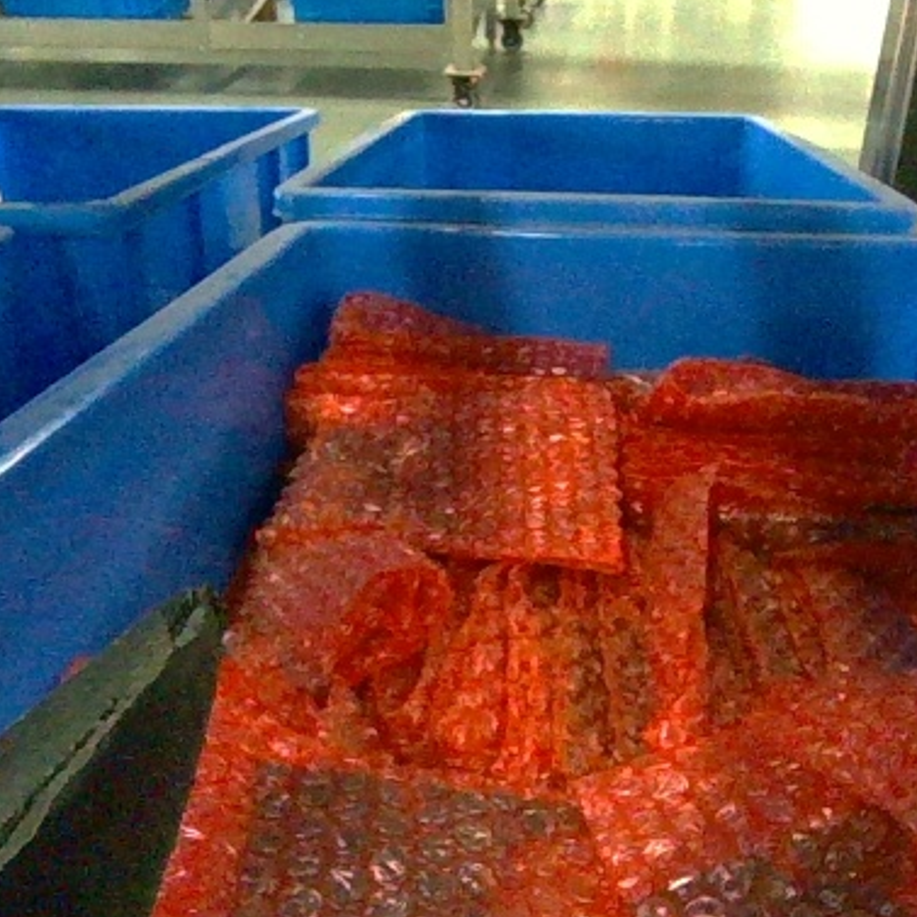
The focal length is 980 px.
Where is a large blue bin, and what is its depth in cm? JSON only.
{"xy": [514, 169], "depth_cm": 93.9}
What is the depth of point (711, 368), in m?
0.430
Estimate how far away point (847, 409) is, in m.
0.424
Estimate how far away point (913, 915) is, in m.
0.213
